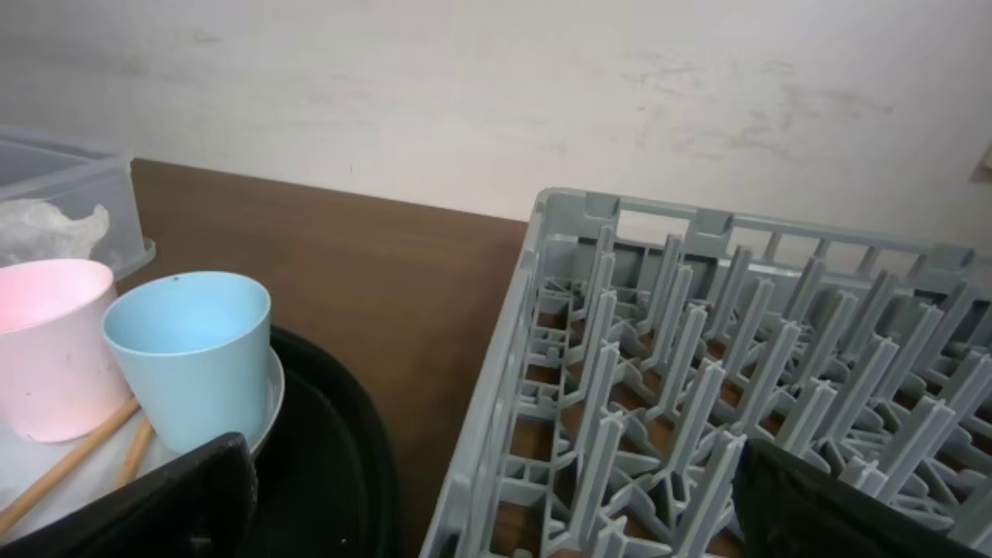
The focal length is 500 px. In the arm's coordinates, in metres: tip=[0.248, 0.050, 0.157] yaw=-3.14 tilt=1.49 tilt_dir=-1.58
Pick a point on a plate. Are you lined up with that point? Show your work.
Plate: at (33, 458)
Going straight down, the gripper lands: below the image
Gap right in the image ≈ -0.243 m
Gap up in the image ≈ 0.125 m
Image right, in the arm's axes = (cos(yaw), sin(yaw)) = (cos(-3.14), sin(-3.14)) = (-1.000, -0.002)
Image up, in the arm's axes = (-sin(yaw), cos(yaw)) = (0.002, -1.000)
Move = gap right · image right + gap up · image up = -0.243 · (-1.000, -0.002) + 0.125 · (0.002, -1.000) = (0.243, -0.125) m
Target = tip + move = (0.248, 0.050) + (0.243, -0.125) = (0.491, -0.075) m
Length of the move = √(0.243² + (-0.125)²) = 0.273 m
Lined up (within 0.02 m)? 0.273 ≥ 0.02, so no
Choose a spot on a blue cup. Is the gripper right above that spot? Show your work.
Blue cup: at (188, 324)
Going straight down, the gripper lands: below the image
Gap right in the image ≈ -0.178 m
Gap up in the image ≈ 0.184 m
Image right, in the arm's axes = (cos(yaw), sin(yaw)) = (cos(-3.14), sin(-3.14)) = (-1.000, -0.002)
Image up, in the arm's axes = (-sin(yaw), cos(yaw)) = (0.002, -1.000)
Move = gap right · image right + gap up · image up = -0.178 · (-1.000, -0.002) + 0.184 · (0.002, -1.000) = (0.178, -0.184) m
Target = tip + move = (0.248, 0.050) + (0.178, -0.184) = (0.426, -0.134) m
Length of the move = √(0.178² + (-0.184)²) = 0.256 m
Lined up (within 0.02 m)? 0.256 ≥ 0.02, so no
